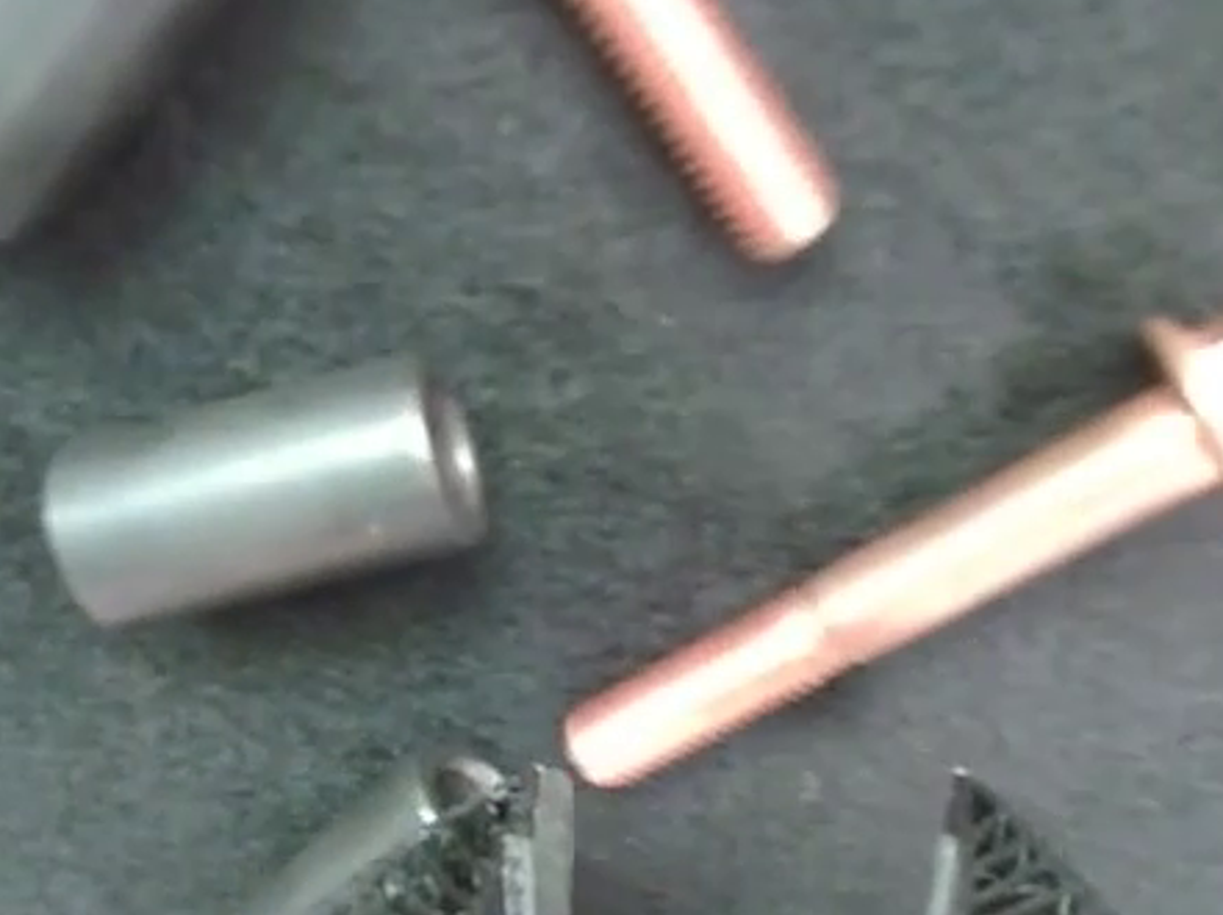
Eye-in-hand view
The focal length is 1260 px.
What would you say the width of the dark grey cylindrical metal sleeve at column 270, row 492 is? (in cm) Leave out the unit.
1.8
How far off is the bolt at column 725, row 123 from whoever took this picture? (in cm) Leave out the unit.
10.8
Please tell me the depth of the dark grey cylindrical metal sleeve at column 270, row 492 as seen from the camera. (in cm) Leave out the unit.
11.6
